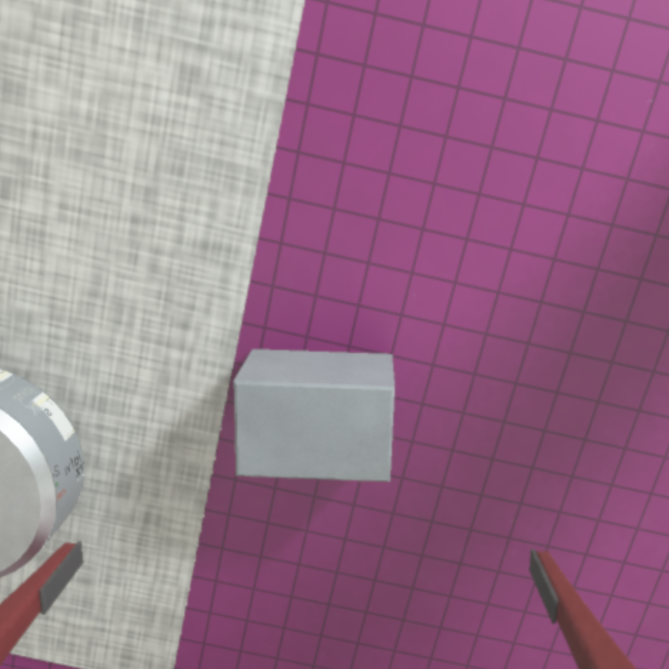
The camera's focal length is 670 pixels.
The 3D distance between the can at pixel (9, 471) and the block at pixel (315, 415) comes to 11.9 centimeters.
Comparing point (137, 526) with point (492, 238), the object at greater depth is point (137, 526).
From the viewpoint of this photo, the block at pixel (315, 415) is 24.2 centimeters away.
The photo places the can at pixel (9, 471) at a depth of 25.9 centimeters.
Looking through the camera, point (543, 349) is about 27.2 centimeters away.
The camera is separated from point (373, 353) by 27.5 centimeters.
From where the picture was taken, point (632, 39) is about 23.9 centimeters away.
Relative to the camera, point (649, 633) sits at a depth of 30.5 centimeters.
